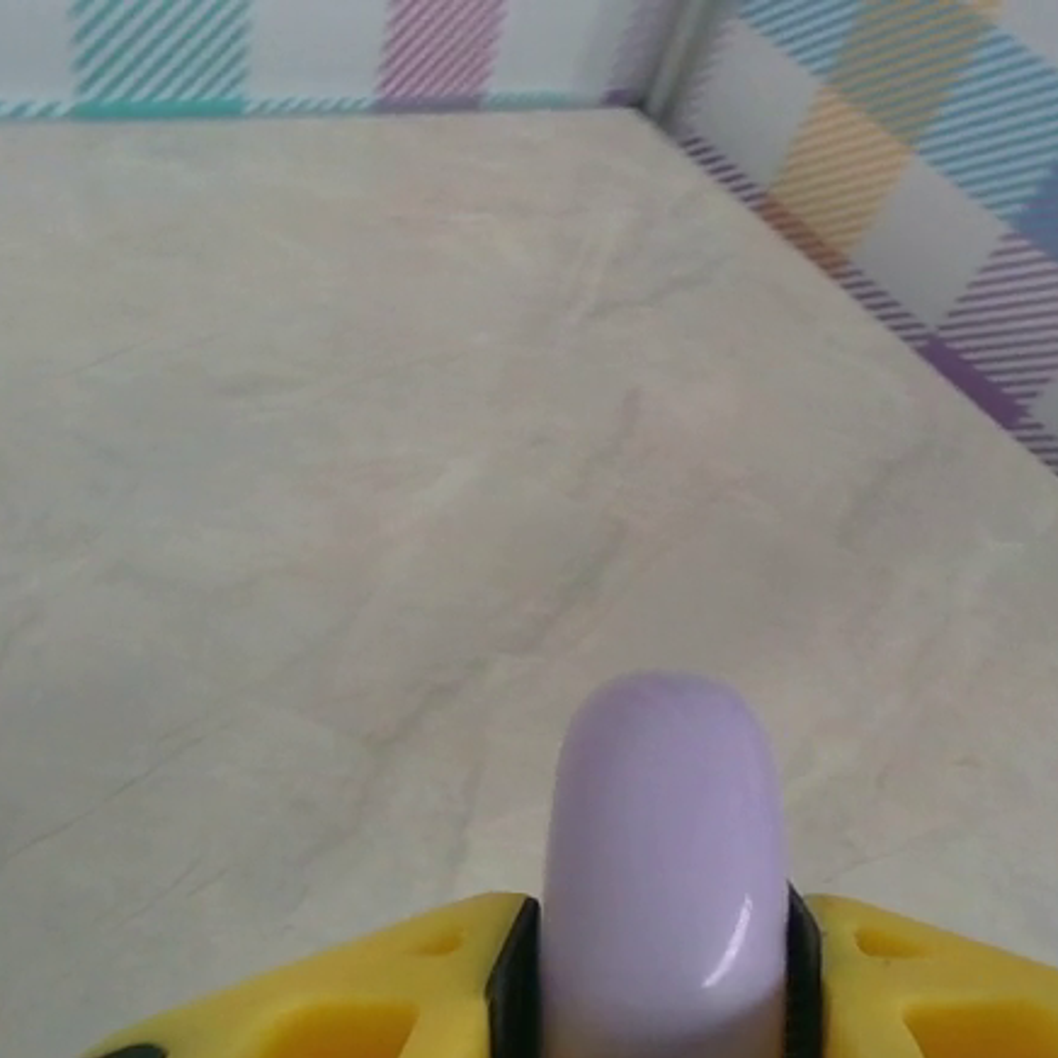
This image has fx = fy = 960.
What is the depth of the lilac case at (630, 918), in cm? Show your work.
Actual size ~ 1.9 cm
Edge pixels: (542, 918), (787, 918)
Size in the image = 787 - 542 = 245 px
Distance = focal length * actual size / size in the image = 960 * 1.9 / 245 = 7.4 cm
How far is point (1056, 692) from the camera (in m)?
0.452
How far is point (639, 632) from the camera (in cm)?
37.3
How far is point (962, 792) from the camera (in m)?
0.386
